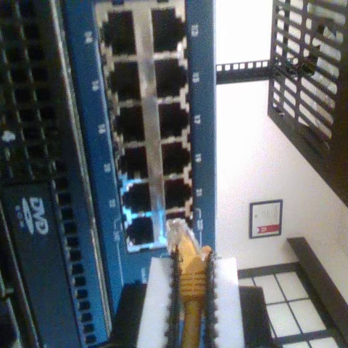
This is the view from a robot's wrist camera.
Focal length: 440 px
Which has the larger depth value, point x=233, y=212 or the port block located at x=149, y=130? point x=233, y=212
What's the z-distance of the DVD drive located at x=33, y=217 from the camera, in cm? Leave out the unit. 14.4
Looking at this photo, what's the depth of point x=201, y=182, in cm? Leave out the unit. 16.0
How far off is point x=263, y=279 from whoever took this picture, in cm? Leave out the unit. 315.1
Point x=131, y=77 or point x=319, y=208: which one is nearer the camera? point x=131, y=77
